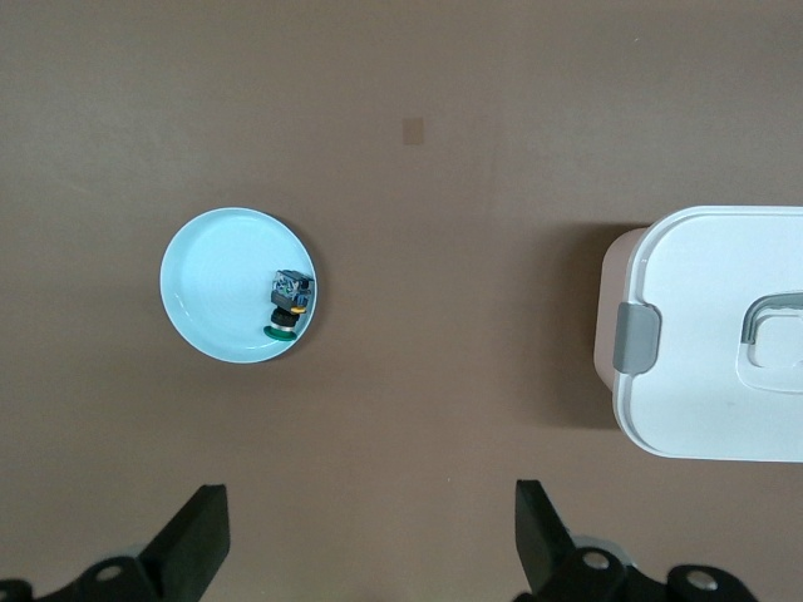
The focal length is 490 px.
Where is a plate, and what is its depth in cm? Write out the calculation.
Position in the image: (221, 262)
Endpoints: (238, 208), (238, 363)
Size in the image = 363 - 208 = 155 px
Physical size ≈ 18.4 cm
Distance from the camera = focal length × physical size / size in the image = 490 × 18.4 / 155 = 58.2 cm
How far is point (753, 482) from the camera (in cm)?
62.1
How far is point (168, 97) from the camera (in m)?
0.547
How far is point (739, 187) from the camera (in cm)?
55.4
